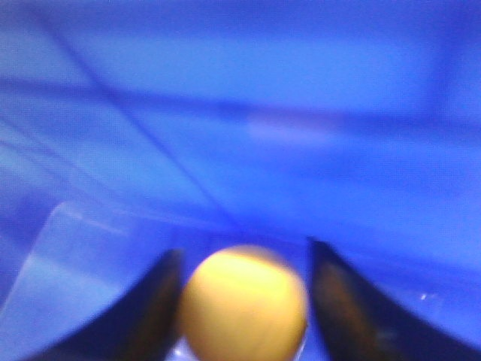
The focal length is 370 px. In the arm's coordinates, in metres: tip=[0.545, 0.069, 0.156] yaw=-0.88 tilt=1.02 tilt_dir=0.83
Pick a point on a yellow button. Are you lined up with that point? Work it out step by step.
Yellow button: pixel (245, 304)
Where the gripper would land if it went straight down: (245, 272)
Gap right in the picture: about 0.004 m
Gap up in the picture: about -0.015 m
Picture right, in the arm's axes = (cos(yaw), sin(yaw)) = (cos(-0.88), sin(-0.88)) = (0.637, -0.771)
Picture up, in the arm's axes = (-sin(yaw), cos(yaw)) = (0.771, 0.637)
Move = gap right * picture right + gap up * picture up = 0.004 * (0.637, -0.771) + (-0.015) * (0.771, 0.637) = (-0.009, -0.013) m
Goal = tip + move = (0.545, 0.069) + (-0.009, -0.013) = (0.536, 0.056) m
Distance to move = sqrt((-0.009)^2 + (-0.013)^2) = 0.016 m
Lined up (within 0.02 m)? 0.016 < 0.02, so yes
